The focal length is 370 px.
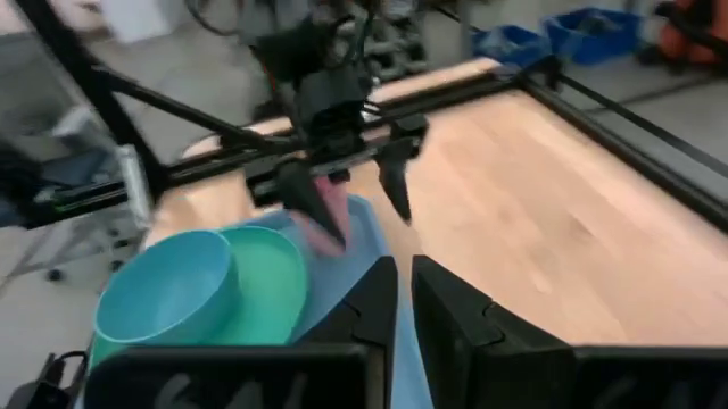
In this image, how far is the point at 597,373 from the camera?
35 millimetres

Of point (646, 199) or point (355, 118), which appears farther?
point (646, 199)

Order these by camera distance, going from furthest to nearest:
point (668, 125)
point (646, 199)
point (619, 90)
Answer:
point (619, 90), point (668, 125), point (646, 199)

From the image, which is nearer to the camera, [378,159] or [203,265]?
[378,159]

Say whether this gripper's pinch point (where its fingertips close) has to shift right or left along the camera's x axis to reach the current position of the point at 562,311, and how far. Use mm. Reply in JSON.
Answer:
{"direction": "right", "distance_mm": 182}

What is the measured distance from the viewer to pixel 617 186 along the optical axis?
1.505 ft

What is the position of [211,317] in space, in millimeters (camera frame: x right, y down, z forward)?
(-155, 112, 368)

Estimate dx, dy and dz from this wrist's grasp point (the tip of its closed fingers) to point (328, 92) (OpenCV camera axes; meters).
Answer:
(-0.040, -0.111, 0.189)

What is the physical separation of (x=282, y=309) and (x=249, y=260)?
0.100 meters

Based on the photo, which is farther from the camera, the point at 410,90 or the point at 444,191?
the point at 410,90

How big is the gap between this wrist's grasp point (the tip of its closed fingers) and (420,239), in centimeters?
36.5

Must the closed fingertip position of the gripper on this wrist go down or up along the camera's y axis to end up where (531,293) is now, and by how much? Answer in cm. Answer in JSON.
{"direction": "down", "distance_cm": 7.2}

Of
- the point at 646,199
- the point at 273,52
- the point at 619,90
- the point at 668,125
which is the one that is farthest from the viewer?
the point at 619,90

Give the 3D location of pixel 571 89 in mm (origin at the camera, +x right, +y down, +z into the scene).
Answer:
(1227, -696, 2169)

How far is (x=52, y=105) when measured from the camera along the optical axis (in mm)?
1964

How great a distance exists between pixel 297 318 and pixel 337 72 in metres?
0.247

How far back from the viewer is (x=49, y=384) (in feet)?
1.240

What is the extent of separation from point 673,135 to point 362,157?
195.7 centimetres

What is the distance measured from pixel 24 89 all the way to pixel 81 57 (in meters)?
1.938

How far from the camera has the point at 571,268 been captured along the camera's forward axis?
0.389 meters

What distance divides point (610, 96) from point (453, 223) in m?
2.078

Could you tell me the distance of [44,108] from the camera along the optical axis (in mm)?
1957

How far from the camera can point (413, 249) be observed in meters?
0.460

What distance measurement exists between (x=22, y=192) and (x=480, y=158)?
807mm

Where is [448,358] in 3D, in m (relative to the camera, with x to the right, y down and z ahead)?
(0.016, 0.030, 0.072)

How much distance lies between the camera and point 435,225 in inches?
18.97

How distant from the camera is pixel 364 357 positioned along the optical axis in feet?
0.112
